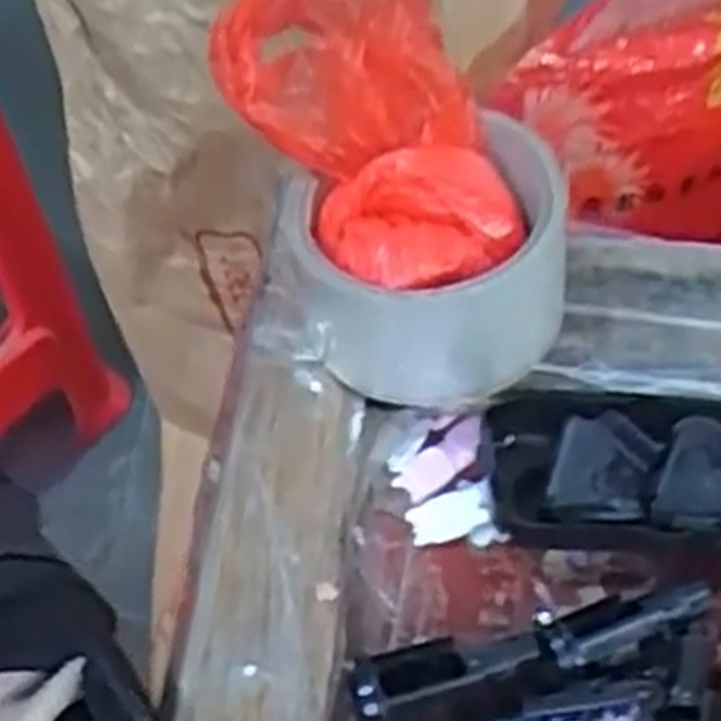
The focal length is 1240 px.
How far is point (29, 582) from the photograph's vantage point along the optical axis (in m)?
0.296

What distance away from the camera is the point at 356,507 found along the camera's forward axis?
39.0 cm

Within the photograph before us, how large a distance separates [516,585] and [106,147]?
0.575 m

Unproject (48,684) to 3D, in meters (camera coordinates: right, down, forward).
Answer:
(-0.069, 0.072, 0.275)

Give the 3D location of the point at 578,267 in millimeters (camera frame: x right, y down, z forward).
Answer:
(77, -33, 436)

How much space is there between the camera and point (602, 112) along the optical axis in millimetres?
713

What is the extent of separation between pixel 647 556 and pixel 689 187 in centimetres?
40.4

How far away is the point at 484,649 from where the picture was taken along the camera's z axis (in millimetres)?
346

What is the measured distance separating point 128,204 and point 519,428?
574 millimetres

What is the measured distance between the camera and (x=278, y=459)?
1.286 feet

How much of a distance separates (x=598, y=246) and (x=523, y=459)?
0.086 m

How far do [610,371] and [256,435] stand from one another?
0.116 m

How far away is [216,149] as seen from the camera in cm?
79.9

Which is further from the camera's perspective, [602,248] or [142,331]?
[142,331]

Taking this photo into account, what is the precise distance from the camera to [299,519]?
37.8cm

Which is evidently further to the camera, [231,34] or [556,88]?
[556,88]

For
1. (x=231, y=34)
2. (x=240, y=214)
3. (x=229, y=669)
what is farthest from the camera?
(x=240, y=214)

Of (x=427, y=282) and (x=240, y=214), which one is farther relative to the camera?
(x=240, y=214)

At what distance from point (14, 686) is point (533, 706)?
0.137 metres

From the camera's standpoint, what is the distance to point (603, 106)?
709mm

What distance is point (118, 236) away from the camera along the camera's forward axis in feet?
3.126

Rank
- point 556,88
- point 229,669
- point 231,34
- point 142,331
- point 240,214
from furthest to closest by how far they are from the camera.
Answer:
point 142,331, point 240,214, point 556,88, point 231,34, point 229,669

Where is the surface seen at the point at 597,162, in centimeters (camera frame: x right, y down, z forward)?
(13.8, -11.5, 72.7)
